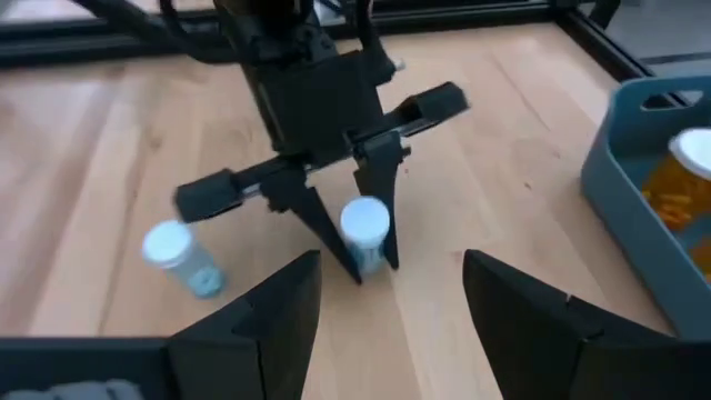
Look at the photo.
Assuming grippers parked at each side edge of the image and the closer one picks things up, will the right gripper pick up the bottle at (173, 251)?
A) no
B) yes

A

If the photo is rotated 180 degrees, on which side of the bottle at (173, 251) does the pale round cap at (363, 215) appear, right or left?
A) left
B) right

A

